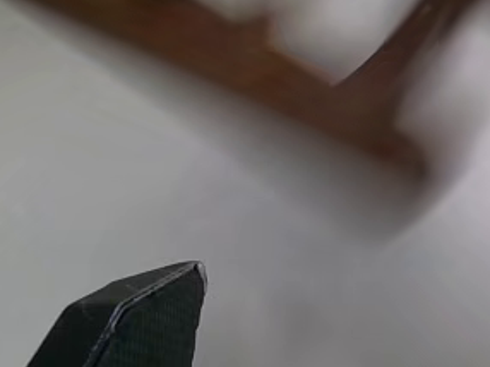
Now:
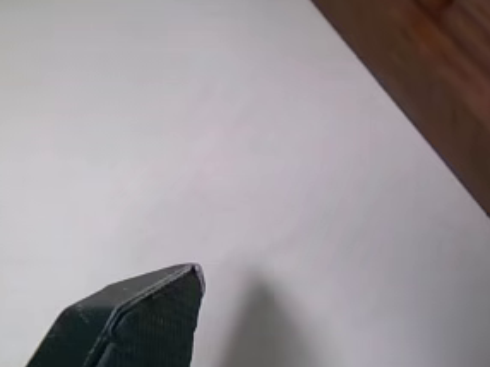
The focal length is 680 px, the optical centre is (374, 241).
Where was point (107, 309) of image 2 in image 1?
on the gripper
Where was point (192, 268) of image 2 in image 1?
on the gripper
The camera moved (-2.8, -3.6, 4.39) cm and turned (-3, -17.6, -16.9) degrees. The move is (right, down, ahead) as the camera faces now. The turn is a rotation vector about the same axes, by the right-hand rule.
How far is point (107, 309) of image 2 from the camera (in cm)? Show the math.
Same point in image 1: it moves with the camera, so can't triangulate
Depth by eye ≈ 7.4 cm
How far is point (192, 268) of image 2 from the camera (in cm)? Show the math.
Same point in image 1: it moves with the camera, so can't triangulate
Depth by eye ≈ 9.5 cm
